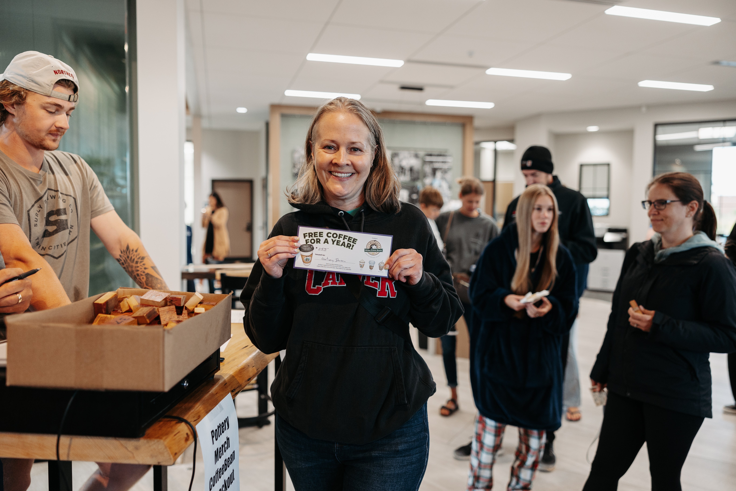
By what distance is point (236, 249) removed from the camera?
39.8 ft

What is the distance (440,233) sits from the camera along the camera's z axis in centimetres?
413

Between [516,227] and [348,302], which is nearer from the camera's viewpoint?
[348,302]

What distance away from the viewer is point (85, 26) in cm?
248

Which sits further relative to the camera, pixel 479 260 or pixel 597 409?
pixel 597 409

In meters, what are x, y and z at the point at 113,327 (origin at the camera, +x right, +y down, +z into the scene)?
(-0.43, 0.14, 0.82)

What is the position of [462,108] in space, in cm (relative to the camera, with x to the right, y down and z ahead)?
(163, -237, 842)

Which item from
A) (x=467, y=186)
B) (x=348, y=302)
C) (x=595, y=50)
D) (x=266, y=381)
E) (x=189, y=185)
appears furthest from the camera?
(x=189, y=185)

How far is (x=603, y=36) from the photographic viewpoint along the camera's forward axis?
15.6 feet

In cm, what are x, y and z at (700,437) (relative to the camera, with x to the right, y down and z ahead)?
(216, 124, 316)

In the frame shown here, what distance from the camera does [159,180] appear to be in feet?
10.9

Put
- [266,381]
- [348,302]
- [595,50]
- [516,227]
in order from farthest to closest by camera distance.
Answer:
[595,50] → [266,381] → [516,227] → [348,302]

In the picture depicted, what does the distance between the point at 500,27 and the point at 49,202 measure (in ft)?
13.9

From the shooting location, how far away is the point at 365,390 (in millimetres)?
1092

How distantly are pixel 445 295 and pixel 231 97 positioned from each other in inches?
302

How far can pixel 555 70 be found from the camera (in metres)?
6.00

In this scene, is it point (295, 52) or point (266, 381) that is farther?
point (295, 52)

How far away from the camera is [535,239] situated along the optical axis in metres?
2.31

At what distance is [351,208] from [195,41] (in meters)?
4.72

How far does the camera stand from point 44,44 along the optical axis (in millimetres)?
1941

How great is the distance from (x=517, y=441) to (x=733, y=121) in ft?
24.2

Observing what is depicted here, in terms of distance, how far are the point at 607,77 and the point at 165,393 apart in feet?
22.7

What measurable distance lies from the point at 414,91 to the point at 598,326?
414cm
